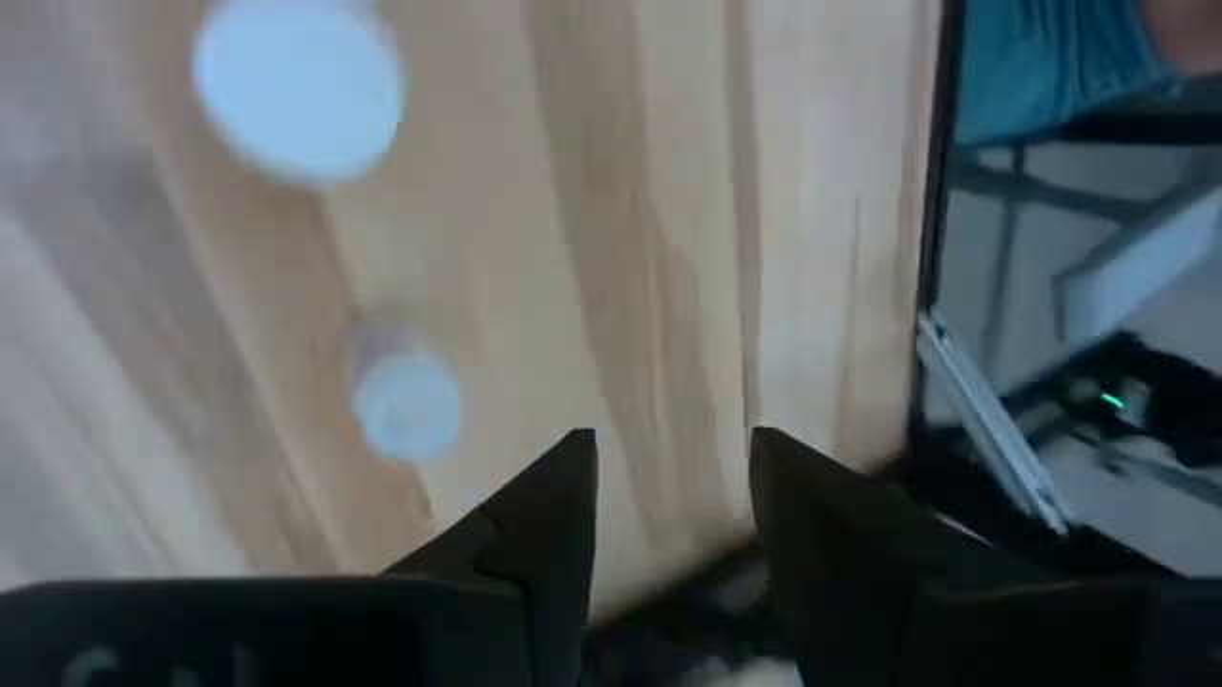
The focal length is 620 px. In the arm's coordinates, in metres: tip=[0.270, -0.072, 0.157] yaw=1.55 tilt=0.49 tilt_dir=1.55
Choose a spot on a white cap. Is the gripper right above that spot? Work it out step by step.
White cap: pixel (298, 67)
Going straight down, the gripper lands at: (448, 273)
Offset right in the picture ≈ -0.046 m
Offset up in the picture ≈ 0.069 m
Picture right, in the arm's axes = (cos(yaw), sin(yaw)) = (cos(1.55), sin(1.55)) = (0.021, 1.000)
Picture up, in the arm's axes = (-sin(yaw), cos(yaw)) = (-1.000, 0.021)
Move = offset right * picture right + offset up * picture up = -0.046 * (0.021, 1.000) + 0.069 * (-1.000, 0.021) = (-0.070, -0.045) m
New position = tip + move = (0.270, -0.072) + (-0.070, -0.045) = (0.200, -0.117) m
Length of the move = sqrt((-0.070)^2 + (-0.045)^2) = 0.083 m
Lined up (within 0.02 m)? 0.083 >= 0.02, so no
